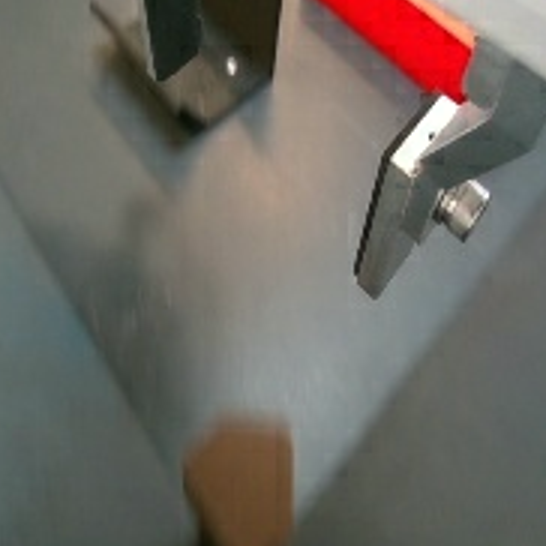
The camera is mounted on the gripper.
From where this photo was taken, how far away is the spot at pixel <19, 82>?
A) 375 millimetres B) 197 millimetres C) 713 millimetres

A

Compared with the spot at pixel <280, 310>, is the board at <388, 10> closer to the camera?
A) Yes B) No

B

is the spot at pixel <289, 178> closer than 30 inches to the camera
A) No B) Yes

B

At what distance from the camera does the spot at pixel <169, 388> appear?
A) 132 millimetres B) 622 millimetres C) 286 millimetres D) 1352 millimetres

C

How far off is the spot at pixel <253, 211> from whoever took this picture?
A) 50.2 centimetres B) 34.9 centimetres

B

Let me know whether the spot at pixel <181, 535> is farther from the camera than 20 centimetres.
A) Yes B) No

A

